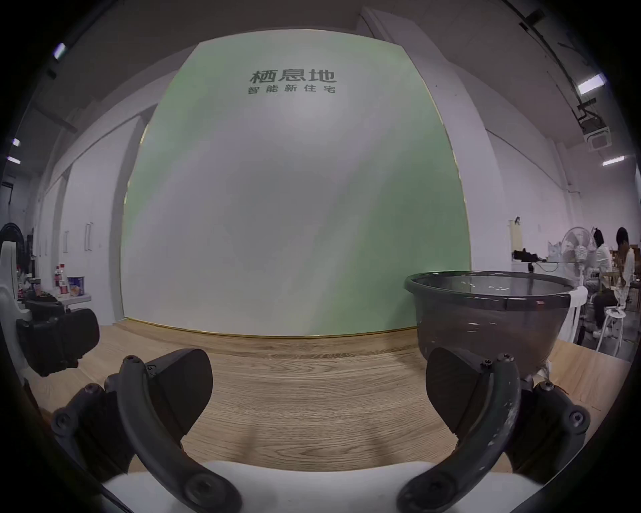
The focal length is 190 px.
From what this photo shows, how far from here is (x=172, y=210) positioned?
41.3 cm

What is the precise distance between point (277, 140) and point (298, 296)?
418 millimetres

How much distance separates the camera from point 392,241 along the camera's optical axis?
1.522 ft

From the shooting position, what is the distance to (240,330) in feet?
1.386

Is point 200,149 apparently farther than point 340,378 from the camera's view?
Yes

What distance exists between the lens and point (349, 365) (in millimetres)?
306

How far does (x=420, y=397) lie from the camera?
0.193 meters

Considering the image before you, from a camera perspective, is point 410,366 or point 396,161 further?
point 396,161

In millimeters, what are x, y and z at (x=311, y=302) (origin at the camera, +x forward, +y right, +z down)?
(441, -21, 109)

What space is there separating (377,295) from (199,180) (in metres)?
0.564

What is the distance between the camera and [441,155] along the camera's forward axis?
495 mm

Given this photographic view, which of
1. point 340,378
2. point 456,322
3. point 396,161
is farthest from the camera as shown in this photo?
point 396,161

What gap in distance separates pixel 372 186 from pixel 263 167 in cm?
28.8

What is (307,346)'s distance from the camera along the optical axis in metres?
0.390

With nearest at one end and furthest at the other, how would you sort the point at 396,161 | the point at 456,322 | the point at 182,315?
the point at 456,322, the point at 182,315, the point at 396,161

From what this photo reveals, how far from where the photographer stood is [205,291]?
16.48 inches

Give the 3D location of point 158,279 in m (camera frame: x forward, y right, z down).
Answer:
(0.403, -0.458, 0.063)

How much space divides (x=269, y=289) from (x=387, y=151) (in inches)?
19.62

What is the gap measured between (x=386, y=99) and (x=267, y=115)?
16.32 inches

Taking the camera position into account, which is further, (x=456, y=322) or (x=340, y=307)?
(x=340, y=307)

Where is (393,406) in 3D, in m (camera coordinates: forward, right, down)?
(0.188, 0.096, 0.197)

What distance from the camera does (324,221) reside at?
17.77 inches

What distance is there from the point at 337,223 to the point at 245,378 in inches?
15.01
